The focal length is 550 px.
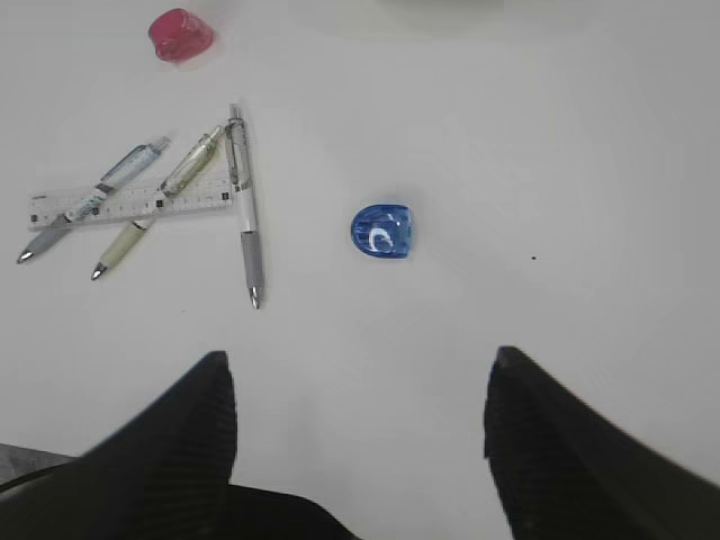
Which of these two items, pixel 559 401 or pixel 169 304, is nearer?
pixel 559 401

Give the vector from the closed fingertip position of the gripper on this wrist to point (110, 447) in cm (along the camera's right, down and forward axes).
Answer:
(-3.5, 0.3, -4.1)

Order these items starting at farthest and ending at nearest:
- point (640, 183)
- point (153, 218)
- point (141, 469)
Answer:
1. point (153, 218)
2. point (640, 183)
3. point (141, 469)

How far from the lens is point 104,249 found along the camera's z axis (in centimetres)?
42.2

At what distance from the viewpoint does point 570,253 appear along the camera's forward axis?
1.214ft

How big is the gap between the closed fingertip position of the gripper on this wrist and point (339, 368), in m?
0.277

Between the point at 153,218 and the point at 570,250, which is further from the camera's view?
the point at 153,218

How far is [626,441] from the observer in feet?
0.267

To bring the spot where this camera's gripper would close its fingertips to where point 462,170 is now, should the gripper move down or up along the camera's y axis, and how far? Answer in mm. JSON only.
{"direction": "up", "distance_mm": 79}

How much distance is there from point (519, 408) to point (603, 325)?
0.978ft

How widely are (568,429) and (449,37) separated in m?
0.354

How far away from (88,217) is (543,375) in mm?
395

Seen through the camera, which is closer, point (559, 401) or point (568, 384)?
point (559, 401)

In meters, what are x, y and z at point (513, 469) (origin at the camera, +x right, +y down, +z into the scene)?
(0.028, 0.040, 0.102)

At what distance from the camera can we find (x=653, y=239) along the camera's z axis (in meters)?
0.363

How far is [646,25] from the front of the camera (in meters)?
0.370

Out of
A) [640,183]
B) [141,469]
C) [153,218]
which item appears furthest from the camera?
[153,218]

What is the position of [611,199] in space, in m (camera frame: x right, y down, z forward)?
(0.165, -0.032, 0.368)

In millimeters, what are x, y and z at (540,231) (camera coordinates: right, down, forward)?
(120, -11, 374)

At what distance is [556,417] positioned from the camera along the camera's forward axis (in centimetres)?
8.7

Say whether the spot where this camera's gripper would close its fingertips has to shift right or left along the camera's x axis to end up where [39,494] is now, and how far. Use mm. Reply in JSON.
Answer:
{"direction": "left", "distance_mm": 38}

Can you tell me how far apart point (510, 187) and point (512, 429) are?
296 millimetres

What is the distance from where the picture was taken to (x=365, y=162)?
1.294ft

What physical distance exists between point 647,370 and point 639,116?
0.546 ft

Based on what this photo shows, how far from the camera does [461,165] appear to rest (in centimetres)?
38.4

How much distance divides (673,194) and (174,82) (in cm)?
36.0

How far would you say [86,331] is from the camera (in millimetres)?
421
